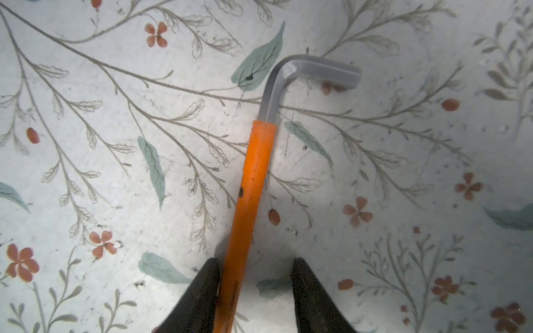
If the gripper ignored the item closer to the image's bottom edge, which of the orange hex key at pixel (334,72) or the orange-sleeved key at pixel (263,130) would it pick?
The orange hex key.
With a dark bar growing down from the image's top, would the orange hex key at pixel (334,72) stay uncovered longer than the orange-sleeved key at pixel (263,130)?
No.
